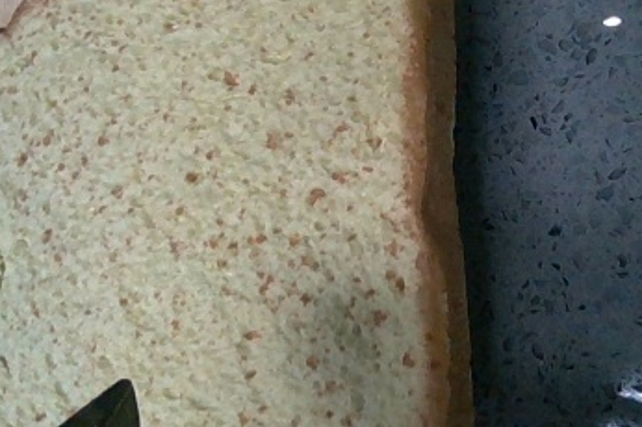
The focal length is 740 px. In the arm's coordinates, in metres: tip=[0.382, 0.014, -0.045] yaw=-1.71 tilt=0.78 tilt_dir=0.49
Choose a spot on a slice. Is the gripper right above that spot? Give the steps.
Slice: at (190, 194)
Spot straight below the gripper: (525, 373)
Gap right in the picture ≈ -0.056 m
Gap up in the picture ≈ 0.033 m
Picture right, in the arm's axes = (cos(yaw), sin(yaw)) = (cos(-1.71), sin(-1.71)) = (-0.139, -0.990)
Picture up, in the arm's axes = (-sin(yaw), cos(yaw)) = (0.990, -0.139)
Move = gap right · picture right + gap up · picture up = -0.056 · (-0.139, -0.990) + 0.033 · (0.990, -0.139) = (0.040, 0.051) m
Target = tip + move = (0.382, 0.014) + (0.040, 0.051) = (0.422, 0.065) m
Distance to move = √(0.040² + 0.051²) = 0.065 m
Lined up (within 0.02 m)? 0.065 ≥ 0.02, so no
